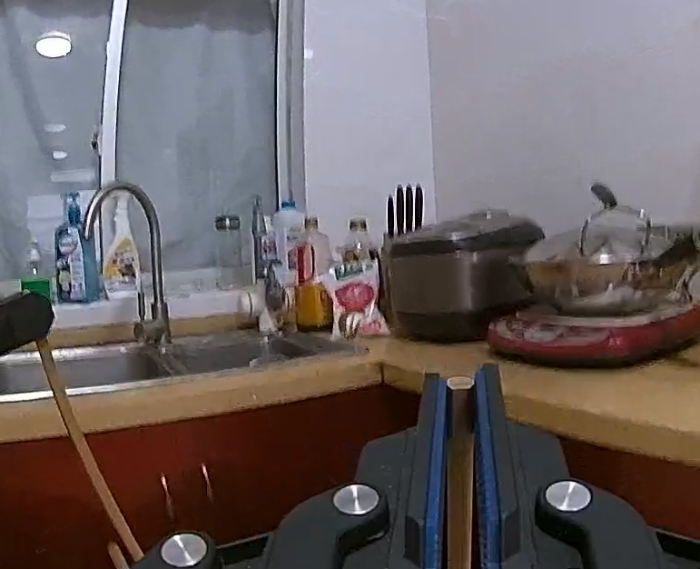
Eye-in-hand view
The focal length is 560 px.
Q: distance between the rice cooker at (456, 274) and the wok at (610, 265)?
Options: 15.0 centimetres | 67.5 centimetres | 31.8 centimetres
31.8 centimetres

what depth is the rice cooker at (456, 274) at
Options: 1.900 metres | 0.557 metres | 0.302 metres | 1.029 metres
1.029 metres

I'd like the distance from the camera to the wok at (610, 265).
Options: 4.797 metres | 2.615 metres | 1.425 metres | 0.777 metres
0.777 metres

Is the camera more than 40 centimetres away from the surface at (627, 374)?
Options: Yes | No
Yes

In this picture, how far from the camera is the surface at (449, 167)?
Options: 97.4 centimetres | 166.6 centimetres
166.6 centimetres

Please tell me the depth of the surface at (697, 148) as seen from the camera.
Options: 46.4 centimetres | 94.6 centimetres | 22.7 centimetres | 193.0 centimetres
94.6 centimetres

